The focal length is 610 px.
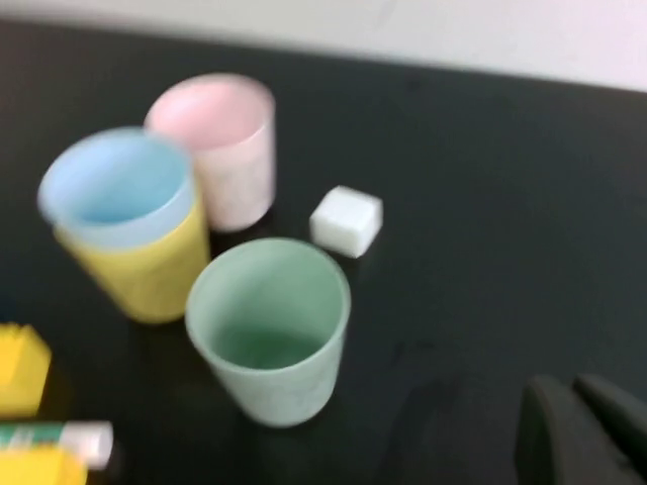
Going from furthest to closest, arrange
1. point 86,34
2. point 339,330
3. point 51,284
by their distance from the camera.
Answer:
point 86,34
point 51,284
point 339,330

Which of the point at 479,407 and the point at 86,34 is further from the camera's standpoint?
the point at 86,34

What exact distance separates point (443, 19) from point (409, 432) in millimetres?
355

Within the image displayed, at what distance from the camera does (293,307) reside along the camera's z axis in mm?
345

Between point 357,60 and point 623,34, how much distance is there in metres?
0.219

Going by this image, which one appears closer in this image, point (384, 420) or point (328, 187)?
point (384, 420)

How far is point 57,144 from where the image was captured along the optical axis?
509 mm

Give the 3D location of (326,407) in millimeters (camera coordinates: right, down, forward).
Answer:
(6, 90, 348)

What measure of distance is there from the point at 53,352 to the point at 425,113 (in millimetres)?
332

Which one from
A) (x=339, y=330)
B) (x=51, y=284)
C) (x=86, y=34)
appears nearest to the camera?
(x=339, y=330)

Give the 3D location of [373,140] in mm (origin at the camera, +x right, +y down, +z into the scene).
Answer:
(46, -87, 487)

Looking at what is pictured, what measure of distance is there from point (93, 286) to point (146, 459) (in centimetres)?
13.0

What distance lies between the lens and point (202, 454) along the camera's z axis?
13.25 inches

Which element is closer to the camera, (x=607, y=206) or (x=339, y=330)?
(x=339, y=330)

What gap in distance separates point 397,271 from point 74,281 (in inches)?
8.59

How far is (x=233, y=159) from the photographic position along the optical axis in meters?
0.378

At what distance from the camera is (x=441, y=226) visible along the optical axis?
426 mm

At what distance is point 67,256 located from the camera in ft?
1.417

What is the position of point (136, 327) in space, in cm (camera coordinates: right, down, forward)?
(-11.3, 5.0, 39.0)

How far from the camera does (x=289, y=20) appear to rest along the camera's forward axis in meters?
0.567

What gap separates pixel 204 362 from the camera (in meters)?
0.372

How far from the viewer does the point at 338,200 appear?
415 millimetres

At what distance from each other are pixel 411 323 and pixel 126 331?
17.9 cm
